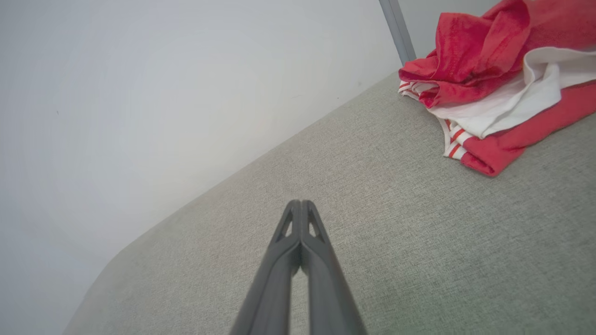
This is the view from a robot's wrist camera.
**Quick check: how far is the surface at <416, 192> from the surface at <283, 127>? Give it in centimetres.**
43.8 cm.

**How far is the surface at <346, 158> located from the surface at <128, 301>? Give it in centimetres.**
39.6 cm.

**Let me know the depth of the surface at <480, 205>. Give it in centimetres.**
15.6 cm.

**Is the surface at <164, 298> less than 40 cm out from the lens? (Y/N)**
Y.

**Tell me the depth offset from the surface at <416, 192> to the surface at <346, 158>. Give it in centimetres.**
7.9 cm.

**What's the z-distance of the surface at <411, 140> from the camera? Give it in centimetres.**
23.1 cm.

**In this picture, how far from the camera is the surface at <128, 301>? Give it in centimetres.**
34.7 cm.

